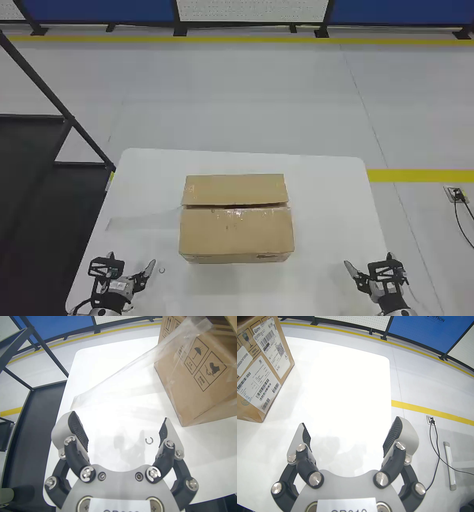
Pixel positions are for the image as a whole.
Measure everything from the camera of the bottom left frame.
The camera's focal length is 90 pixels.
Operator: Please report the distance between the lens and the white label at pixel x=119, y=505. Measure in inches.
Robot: 1.7 in or so.
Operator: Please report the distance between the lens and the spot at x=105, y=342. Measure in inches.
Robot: 62.0 in or so.
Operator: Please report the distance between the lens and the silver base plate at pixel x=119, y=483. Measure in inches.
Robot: 2.1 in or so.
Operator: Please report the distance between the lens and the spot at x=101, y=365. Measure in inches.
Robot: 14.2 in or so.
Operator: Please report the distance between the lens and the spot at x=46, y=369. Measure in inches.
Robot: 56.1 in or so.
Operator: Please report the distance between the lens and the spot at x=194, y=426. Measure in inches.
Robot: 8.3 in or so.
